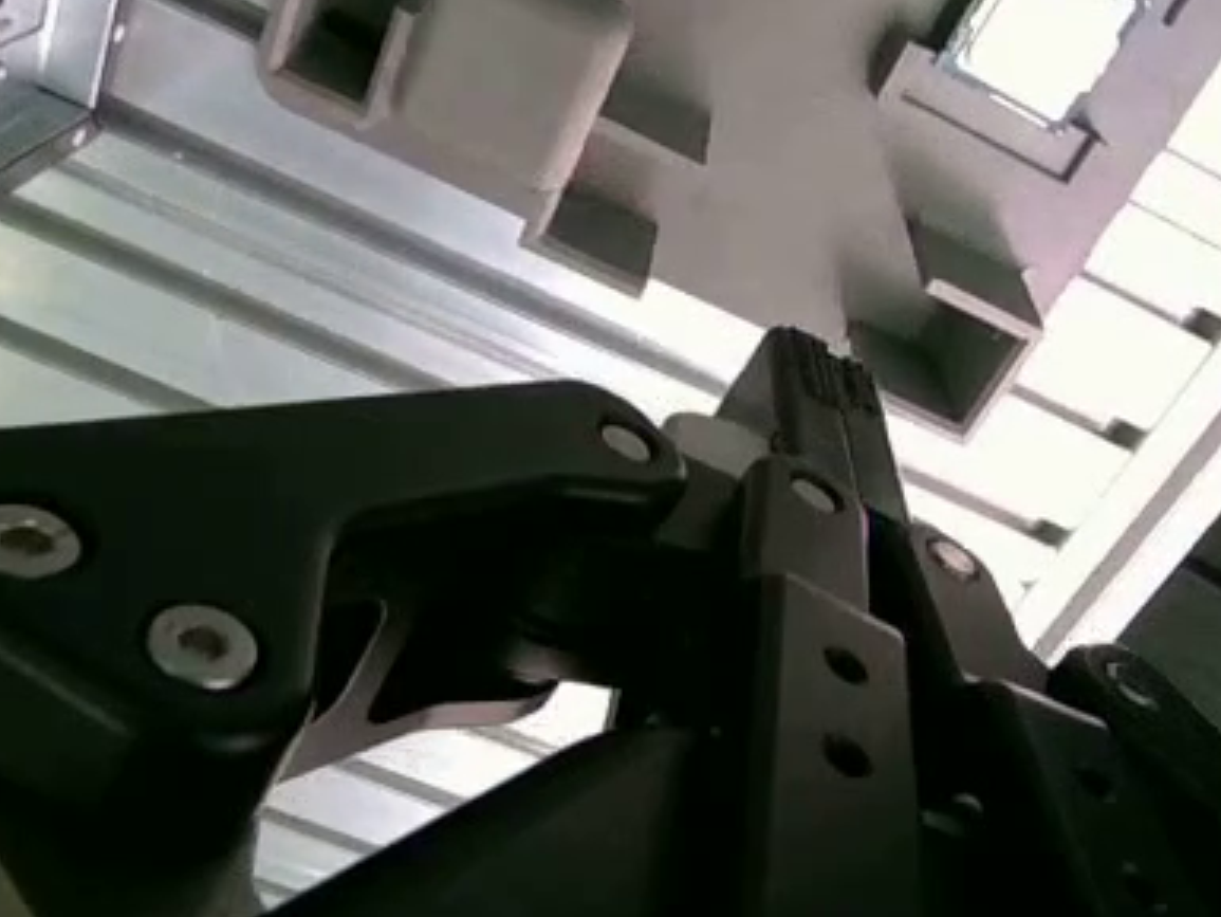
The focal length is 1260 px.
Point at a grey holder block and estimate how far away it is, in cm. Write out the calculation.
Location: (946, 372)
Opposite edges: (905, 403), (989, 258)
Span in the image = sqrt((989 - 905)^2 + (403 - 258)^2) = 168 px
Actual span: about 4.4 cm
Depth = focal length * actual span / span in the image = 1260 * 4.4 / 168 = 33.0 cm
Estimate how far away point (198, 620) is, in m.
0.076
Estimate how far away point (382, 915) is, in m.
0.067
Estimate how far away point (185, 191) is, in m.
0.347
